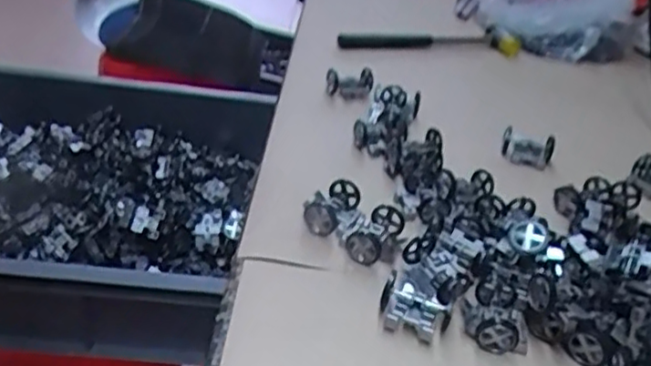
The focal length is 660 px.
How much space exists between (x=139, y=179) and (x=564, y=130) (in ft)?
1.827

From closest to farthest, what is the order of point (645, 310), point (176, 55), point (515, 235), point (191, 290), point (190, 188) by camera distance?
1. point (645, 310)
2. point (515, 235)
3. point (191, 290)
4. point (190, 188)
5. point (176, 55)

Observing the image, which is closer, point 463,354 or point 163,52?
point 463,354

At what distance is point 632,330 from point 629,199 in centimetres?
20.6

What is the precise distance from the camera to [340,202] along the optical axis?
0.536 meters

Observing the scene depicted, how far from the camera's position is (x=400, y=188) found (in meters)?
0.578

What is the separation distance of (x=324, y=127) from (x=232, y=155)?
29.4 cm

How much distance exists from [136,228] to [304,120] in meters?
0.228

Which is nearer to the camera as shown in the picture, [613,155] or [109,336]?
[109,336]

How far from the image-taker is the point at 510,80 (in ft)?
2.844

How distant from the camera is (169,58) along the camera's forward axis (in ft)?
4.564

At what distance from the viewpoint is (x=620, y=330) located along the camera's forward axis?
42.9cm

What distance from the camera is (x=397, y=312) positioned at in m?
0.436

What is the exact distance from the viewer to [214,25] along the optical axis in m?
1.381

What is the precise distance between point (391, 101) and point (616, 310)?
0.321 m

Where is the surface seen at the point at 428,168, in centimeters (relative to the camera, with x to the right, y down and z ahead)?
(9.0, -1.2, 57.3)

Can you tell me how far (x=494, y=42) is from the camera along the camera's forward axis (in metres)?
0.926

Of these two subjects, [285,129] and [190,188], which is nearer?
[285,129]

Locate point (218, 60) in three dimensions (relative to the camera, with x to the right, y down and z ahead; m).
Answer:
(-0.216, -0.248, 1.325)

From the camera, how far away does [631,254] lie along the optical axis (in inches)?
19.13

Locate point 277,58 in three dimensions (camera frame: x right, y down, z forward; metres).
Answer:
(-0.161, -0.420, 2.215)

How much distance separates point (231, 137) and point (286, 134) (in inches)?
12.55

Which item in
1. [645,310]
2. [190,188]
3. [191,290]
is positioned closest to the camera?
[645,310]
